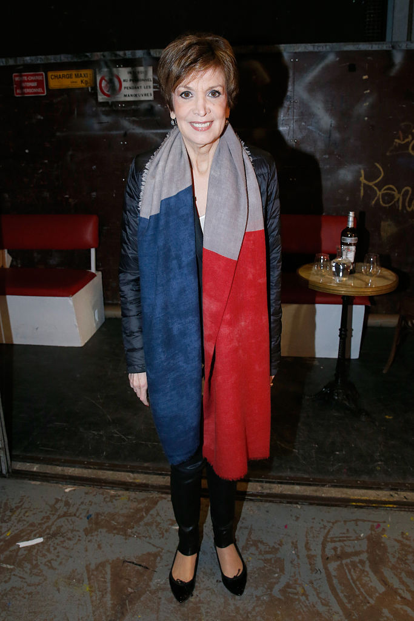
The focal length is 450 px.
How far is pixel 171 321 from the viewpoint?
1.49m

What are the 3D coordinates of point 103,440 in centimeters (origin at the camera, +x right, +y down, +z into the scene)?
(-61, 76, 265)

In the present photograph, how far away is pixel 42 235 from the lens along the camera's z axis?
4.14 meters

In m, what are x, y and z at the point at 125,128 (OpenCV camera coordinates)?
(-0.73, -1.64, 4.06)

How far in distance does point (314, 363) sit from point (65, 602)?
7.84 ft

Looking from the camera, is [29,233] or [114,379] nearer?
[114,379]

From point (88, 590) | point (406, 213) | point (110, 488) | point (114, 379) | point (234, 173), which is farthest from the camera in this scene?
point (406, 213)

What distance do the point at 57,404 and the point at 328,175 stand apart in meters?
2.91

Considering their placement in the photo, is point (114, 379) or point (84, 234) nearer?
point (114, 379)

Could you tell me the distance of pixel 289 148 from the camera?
392cm

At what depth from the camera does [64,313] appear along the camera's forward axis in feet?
12.2

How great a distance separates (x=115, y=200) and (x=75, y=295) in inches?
43.8

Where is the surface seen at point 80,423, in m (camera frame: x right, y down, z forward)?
(-0.79, 0.71, 2.81)

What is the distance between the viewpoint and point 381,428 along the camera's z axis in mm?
2734

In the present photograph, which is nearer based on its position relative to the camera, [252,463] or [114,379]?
[252,463]

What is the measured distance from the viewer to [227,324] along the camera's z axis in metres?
1.51

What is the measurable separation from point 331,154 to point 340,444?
251 centimetres

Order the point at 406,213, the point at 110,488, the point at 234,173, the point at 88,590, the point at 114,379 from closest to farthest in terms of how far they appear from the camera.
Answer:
the point at 234,173 → the point at 88,590 → the point at 110,488 → the point at 114,379 → the point at 406,213

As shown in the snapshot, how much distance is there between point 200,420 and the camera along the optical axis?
1613mm

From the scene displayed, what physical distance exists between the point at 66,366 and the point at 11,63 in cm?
274

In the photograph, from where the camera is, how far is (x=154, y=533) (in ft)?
6.62

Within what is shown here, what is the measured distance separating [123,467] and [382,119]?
133 inches

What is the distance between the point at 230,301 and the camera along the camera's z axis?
151 centimetres
